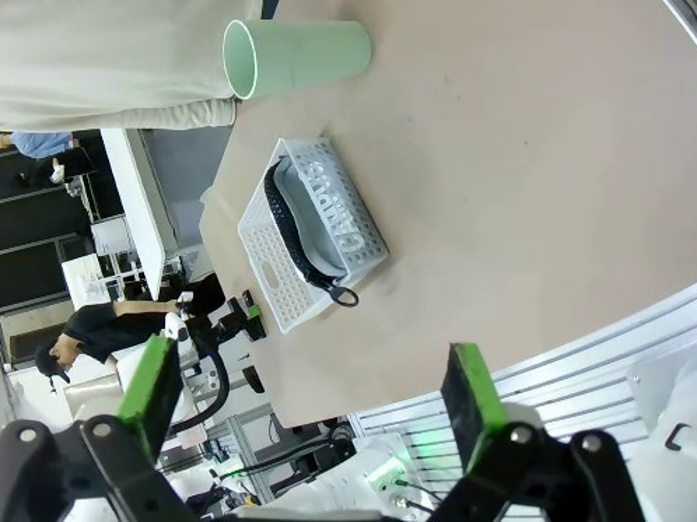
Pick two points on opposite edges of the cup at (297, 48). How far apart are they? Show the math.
Physical size ≈ 6.9 cm
Endpoints: (297, 21), (297, 88)
Size in the image = 88 − 21 = 67 px
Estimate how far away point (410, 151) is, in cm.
53.7
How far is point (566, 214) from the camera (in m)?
0.386
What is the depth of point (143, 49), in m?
0.729
